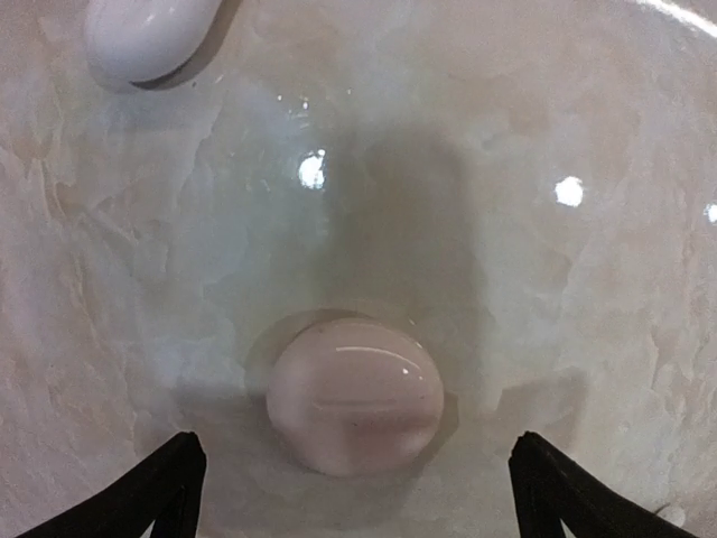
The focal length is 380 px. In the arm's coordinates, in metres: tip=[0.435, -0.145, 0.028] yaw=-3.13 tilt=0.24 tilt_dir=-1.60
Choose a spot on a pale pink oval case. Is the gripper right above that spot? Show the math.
Pale pink oval case: at (354, 392)
Going straight down, the gripper lands at: (356, 454)
Error right in the image ≈ -0.001 m
Error up in the image ≈ 0.019 m
Image right, in the arm's axes = (cos(yaw), sin(yaw)) = (cos(-3.13), sin(-3.13)) = (-1.000, -0.012)
Image up, in the arm's axes = (-sin(yaw), cos(yaw)) = (0.012, -1.000)
Move = error right × image right + error up × image up = -0.001 × (-1.000, -0.012) + 0.019 × (0.012, -1.000) = (0.001, -0.019) m
New position = tip + move = (0.435, -0.145) + (0.001, -0.019) = (0.436, -0.164) m
Length of the move = √(0.001² + (-0.019)²) = 0.019 m
Lined up (within 0.02 m)? 0.019 < 0.02, so yes
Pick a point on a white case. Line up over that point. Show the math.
White case: at (146, 34)
Going straight down, the gripper lands at: (356, 454)
Error right in the image ≈ -0.053 m
Error up in the image ≈ 0.111 m
Image right, in the arm's axes = (cos(yaw), sin(yaw)) = (cos(-3.13), sin(-3.13)) = (-1.000, -0.012)
Image up, in the arm's axes = (-sin(yaw), cos(yaw)) = (0.012, -1.000)
Move = error right × image right + error up × image up = -0.053 × (-1.000, -0.012) + 0.111 × (0.012, -1.000) = (0.054, -0.110) m
New position = tip + move = (0.435, -0.145) + (0.054, -0.110) = (0.489, -0.255) m
Length of the move = √(0.054² + (-0.110)²) = 0.123 m
Lined up before moving (within 0.02 m)? 0.123 ≥ 0.02, so no
